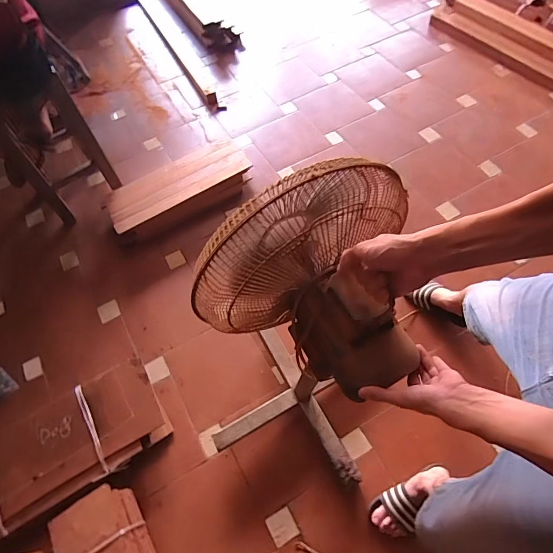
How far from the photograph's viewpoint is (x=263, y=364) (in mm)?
1295

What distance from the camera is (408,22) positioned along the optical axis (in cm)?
218.2

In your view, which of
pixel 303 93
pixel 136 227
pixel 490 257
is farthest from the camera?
pixel 303 93

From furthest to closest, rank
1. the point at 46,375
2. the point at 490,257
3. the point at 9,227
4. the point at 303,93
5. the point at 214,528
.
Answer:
the point at 303,93 > the point at 9,227 > the point at 46,375 > the point at 214,528 > the point at 490,257

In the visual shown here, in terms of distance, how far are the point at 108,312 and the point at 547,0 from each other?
275.1 cm

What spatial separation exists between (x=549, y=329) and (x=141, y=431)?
104.9 centimetres

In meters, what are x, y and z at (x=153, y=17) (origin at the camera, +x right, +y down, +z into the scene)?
(-0.705, -1.489, 2.215)

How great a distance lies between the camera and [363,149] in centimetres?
171.8

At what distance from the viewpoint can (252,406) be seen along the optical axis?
1200mm

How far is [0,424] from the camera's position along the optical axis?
3.860ft

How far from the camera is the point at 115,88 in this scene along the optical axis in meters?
1.938

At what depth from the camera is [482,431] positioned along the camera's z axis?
464 millimetres

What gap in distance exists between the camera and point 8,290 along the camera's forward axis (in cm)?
151.4

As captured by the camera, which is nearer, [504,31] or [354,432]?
[354,432]

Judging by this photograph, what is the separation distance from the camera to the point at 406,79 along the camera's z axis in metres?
1.943

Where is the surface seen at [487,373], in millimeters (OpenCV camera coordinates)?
(678, 312, 1241)

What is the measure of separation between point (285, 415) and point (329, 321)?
639 millimetres

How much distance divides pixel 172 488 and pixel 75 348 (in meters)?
0.587

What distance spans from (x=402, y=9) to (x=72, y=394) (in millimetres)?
2584

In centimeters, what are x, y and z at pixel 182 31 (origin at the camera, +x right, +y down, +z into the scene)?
(-50.4, -131.5, 207.2)

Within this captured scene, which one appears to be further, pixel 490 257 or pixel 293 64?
pixel 293 64

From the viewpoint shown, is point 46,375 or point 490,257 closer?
point 490,257

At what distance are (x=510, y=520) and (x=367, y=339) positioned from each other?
0.311 metres
